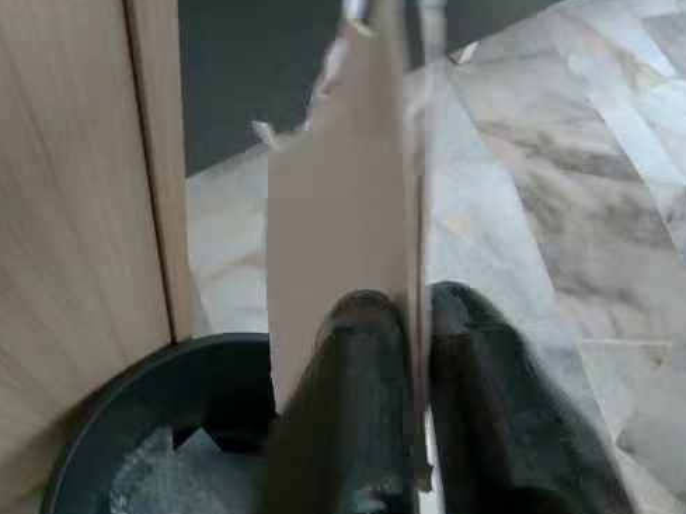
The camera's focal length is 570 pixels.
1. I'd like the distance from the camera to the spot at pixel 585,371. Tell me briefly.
About 35.3 inches from the camera.
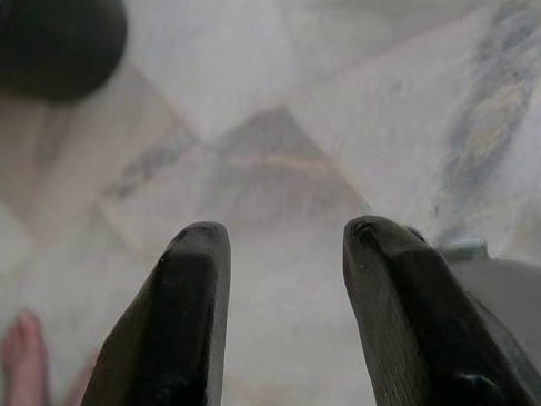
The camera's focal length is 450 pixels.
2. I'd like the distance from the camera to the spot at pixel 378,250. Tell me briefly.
About 3.1 inches from the camera.
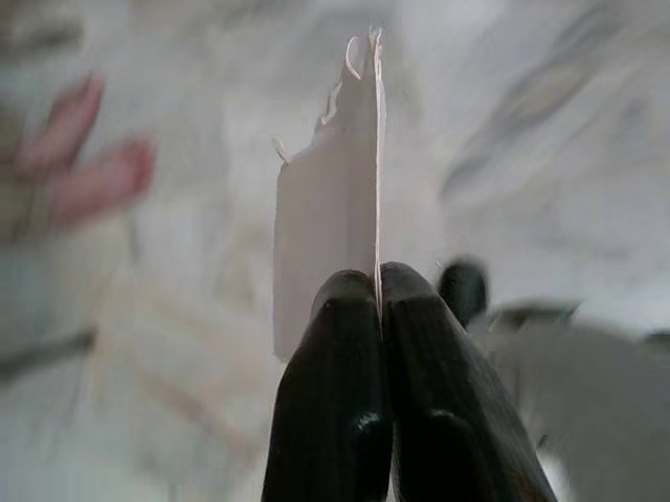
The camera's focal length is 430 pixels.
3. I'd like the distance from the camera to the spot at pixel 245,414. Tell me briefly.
About 27.4 inches from the camera.
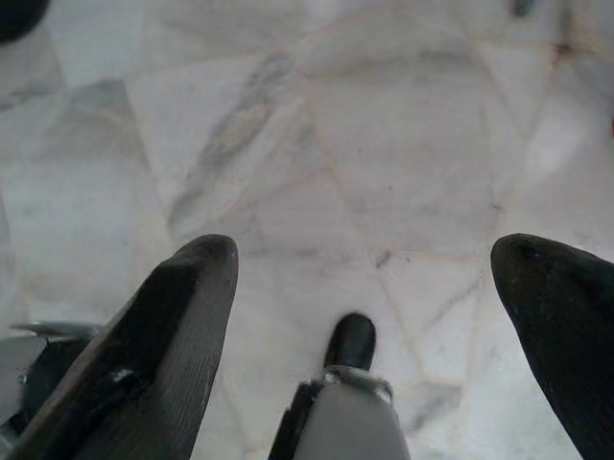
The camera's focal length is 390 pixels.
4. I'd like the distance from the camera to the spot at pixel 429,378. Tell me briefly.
About 23.9 inches from the camera.
